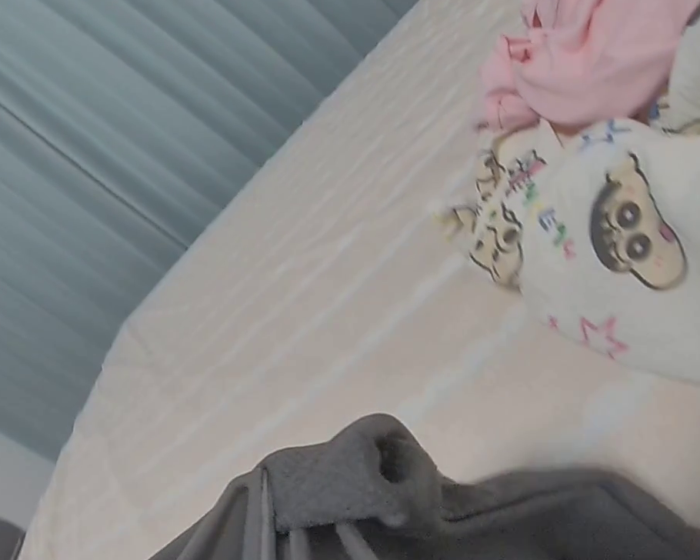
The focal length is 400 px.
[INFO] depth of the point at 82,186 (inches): 50.2
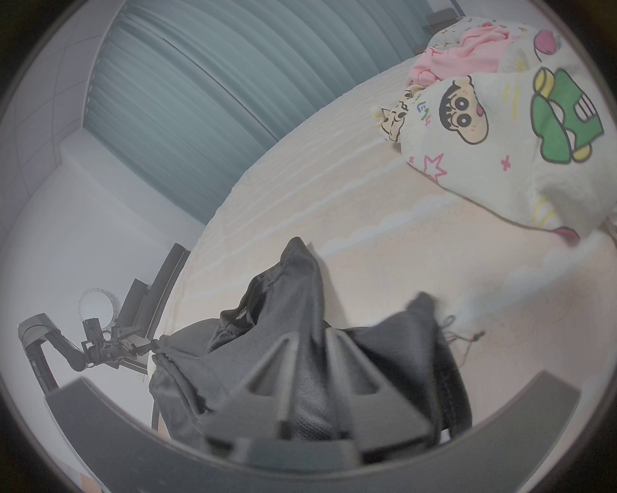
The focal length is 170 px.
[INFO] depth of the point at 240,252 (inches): 11.3
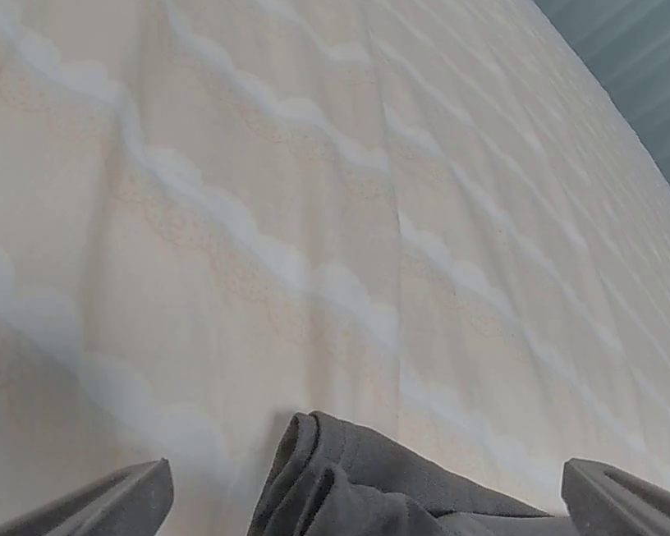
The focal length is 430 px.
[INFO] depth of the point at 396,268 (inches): 7.9
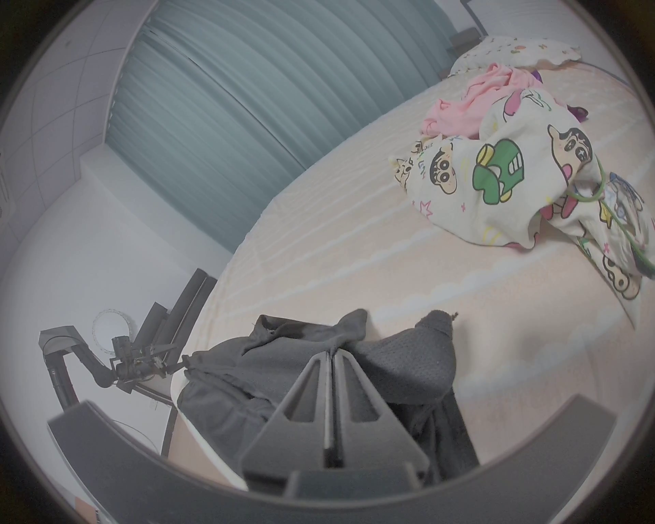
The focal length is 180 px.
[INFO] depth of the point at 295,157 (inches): 55.0
